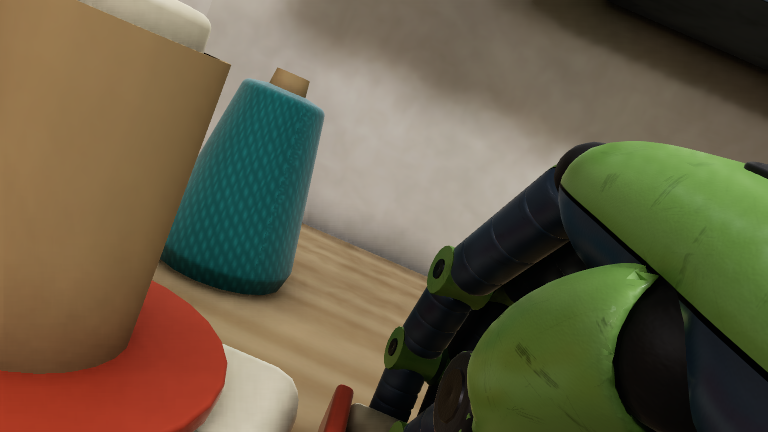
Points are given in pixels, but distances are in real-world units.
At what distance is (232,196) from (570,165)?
0.278 m

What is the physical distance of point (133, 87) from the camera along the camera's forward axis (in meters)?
0.108

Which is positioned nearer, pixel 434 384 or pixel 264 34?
pixel 434 384

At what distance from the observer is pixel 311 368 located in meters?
0.319

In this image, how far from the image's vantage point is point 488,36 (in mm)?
619

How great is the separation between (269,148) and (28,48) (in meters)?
0.262

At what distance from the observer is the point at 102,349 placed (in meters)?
0.127

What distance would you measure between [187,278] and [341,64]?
34.8cm

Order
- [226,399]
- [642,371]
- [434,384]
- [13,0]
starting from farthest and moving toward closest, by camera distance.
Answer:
[434,384] > [226,399] > [13,0] > [642,371]

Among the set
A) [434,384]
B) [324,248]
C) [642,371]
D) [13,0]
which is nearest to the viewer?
[642,371]

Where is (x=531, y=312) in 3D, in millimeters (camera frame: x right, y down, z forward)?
(24, 16, 91)

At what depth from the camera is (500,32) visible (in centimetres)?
61.7

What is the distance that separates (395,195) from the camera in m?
0.649

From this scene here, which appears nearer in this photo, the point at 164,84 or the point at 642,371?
the point at 642,371

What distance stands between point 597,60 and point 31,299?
24.40 inches

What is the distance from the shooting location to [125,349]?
0.139 m

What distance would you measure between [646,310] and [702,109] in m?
0.642

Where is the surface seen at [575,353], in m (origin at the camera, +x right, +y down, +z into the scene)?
(0.027, 0.020, 0.080)

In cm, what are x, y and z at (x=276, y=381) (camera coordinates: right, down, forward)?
(-3.3, 5.0, 17.0)

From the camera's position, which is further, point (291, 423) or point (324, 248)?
point (324, 248)

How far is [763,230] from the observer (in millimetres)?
68

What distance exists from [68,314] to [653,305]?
0.364ft

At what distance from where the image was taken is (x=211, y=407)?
0.135m
